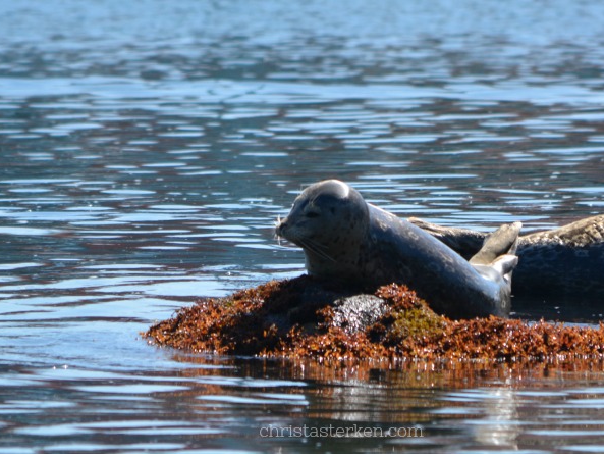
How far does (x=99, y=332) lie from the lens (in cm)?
1830

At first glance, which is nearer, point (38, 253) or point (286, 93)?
point (38, 253)

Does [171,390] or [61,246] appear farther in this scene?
[61,246]

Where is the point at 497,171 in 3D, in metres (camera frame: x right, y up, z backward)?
(2.23, 0.63, -35.12)

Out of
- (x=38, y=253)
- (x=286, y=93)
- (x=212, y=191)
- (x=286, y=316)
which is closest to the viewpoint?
(x=286, y=316)

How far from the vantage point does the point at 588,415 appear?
1371cm

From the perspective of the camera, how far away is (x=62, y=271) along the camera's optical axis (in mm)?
22828

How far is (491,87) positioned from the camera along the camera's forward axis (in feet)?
190

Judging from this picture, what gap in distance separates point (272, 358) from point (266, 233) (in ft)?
33.3

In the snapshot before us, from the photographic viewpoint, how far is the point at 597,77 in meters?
61.4

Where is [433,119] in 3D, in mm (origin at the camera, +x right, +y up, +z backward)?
(2008, 1634, -46969)

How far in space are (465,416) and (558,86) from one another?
146ft

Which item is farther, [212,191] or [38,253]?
[212,191]

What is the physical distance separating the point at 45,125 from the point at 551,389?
31513 millimetres

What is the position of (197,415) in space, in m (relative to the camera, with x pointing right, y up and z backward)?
(-0.47, -0.84, -13.67)

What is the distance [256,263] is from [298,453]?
449 inches

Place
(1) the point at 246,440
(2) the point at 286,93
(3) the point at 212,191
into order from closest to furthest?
(1) the point at 246,440
(3) the point at 212,191
(2) the point at 286,93

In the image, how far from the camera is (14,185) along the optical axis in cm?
3372

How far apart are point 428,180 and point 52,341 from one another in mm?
16659

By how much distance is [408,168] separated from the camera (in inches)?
1421

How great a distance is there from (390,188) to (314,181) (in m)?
1.67

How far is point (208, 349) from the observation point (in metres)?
17.2

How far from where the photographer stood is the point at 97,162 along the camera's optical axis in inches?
1496
